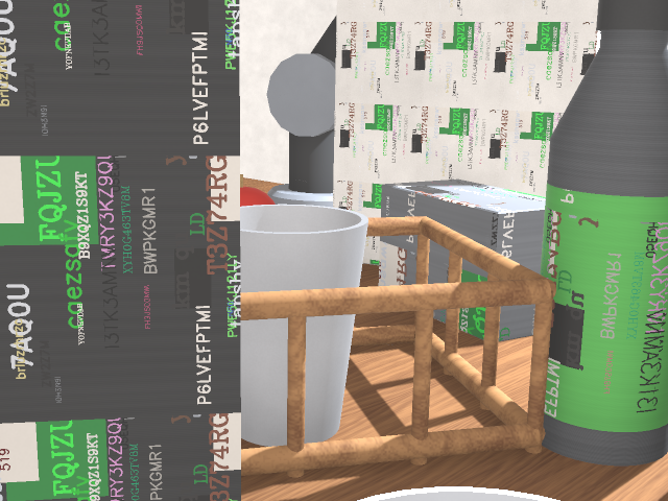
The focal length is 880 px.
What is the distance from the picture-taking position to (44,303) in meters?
0.220

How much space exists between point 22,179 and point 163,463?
0.083 meters

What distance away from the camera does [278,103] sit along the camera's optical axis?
0.812 meters

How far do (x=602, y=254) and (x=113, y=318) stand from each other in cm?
20.4

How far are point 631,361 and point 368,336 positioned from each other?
17.5 cm

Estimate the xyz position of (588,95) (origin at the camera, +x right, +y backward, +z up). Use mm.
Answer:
(101, -350, 62)

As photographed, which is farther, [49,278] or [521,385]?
[521,385]

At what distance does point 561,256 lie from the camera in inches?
14.17

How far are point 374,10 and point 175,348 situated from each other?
1.593 feet

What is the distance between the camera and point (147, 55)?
21.1cm

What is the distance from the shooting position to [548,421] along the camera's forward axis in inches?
14.78

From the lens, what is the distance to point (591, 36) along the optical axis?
0.592 m

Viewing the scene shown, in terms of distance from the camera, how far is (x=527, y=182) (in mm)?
631

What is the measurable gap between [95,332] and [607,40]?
23.6 cm

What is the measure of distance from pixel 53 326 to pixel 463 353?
0.314 metres

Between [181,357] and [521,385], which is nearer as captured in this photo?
[181,357]

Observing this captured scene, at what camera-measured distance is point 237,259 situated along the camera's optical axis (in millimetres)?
226

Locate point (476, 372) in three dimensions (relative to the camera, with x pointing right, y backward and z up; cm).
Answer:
(7.0, -43.4, -6.0)

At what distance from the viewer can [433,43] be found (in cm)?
64.5

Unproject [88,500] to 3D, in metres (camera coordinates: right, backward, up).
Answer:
(-0.065, -0.233, -0.067)
